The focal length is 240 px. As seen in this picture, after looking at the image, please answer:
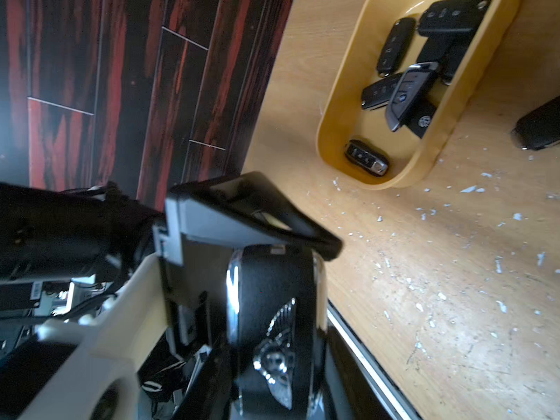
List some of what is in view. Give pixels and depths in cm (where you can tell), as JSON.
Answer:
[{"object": "chrome-edged key", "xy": [274, 327]}, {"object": "tray", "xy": [329, 142], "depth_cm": 37.8}]

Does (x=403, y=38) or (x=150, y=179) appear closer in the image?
(x=403, y=38)

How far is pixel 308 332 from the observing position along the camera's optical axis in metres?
0.071

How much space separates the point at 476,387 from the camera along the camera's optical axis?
245 mm

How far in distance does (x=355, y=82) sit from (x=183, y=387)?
9.055 ft

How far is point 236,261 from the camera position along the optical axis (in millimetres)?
79

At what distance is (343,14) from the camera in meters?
0.439

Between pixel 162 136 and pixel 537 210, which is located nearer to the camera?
pixel 537 210

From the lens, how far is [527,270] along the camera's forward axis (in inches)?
8.85

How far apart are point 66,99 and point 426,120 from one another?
70.7 centimetres

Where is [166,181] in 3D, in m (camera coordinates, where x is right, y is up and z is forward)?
(-0.346, 0.081, 0.695)

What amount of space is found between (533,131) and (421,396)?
282 mm

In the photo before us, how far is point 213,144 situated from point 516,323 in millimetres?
710

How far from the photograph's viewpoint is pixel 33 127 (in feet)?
1.633

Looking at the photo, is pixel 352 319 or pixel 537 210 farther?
pixel 352 319

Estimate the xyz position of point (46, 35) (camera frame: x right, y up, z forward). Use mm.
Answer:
(-473, 329, 449)

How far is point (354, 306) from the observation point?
362 mm

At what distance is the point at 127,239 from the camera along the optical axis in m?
0.172
